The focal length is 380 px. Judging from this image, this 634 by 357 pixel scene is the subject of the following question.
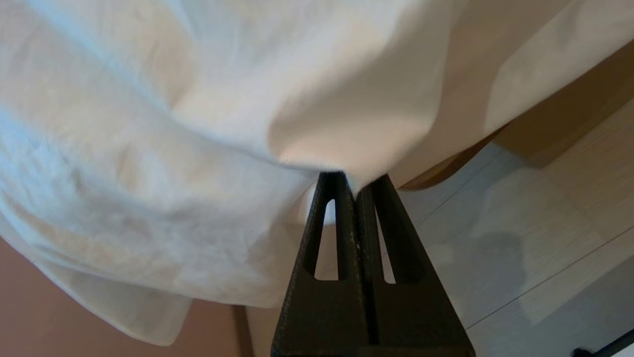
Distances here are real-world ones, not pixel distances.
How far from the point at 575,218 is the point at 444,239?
20.0 cm

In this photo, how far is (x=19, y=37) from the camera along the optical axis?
17.1cm

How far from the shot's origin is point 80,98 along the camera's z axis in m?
0.173

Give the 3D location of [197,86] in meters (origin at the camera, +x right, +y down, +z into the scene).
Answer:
(-0.044, -0.034, 0.140)

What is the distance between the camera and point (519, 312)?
0.536 m

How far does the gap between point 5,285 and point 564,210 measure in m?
1.150

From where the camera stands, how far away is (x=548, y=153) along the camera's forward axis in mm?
523

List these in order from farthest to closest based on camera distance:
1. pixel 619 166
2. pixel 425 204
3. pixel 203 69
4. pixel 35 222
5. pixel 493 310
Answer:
1. pixel 425 204
2. pixel 493 310
3. pixel 619 166
4. pixel 35 222
5. pixel 203 69

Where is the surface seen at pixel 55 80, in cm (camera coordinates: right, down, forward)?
(-12.1, -4.6, 17.4)

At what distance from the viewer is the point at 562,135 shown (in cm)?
50.0

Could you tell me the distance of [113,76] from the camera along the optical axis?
162 mm

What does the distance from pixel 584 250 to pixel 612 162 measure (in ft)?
0.390

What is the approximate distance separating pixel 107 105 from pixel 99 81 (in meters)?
0.011

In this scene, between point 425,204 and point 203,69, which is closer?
point 203,69

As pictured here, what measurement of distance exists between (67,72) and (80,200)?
6.9 cm

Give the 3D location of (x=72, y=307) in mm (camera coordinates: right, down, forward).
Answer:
(-604, 318, 918)

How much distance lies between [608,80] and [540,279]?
0.899ft

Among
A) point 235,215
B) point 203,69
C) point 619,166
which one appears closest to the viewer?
point 203,69

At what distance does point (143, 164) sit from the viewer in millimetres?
171

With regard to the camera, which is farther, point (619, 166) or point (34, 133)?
point (619, 166)

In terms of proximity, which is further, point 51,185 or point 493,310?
point 493,310

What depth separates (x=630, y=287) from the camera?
1.455 ft

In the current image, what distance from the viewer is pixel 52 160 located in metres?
0.186
